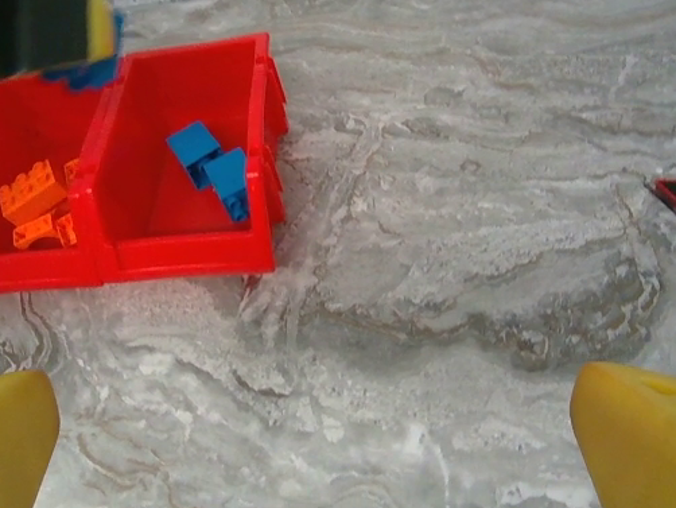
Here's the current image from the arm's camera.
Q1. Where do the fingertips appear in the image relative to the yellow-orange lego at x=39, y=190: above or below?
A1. below

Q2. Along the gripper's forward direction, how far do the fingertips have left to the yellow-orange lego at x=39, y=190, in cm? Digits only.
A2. 30.0

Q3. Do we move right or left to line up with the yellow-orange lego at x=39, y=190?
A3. left

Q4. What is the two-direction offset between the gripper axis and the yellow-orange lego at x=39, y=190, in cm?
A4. left by 20.9, down by 9.8

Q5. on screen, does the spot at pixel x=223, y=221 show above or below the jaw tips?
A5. above

